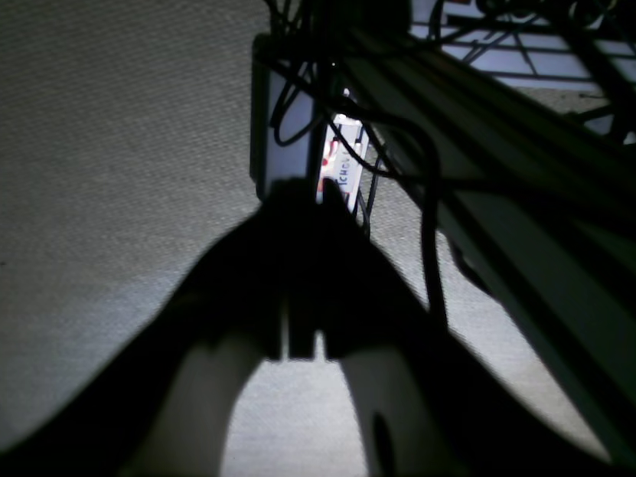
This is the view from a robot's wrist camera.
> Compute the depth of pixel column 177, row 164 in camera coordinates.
643 mm.
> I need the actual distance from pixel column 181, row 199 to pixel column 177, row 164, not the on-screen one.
59 mm.
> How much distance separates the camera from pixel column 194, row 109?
602 mm.
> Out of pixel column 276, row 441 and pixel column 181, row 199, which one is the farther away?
Pixel column 276, row 441.
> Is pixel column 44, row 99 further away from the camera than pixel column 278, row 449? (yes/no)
No.
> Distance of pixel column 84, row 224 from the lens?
677 mm.
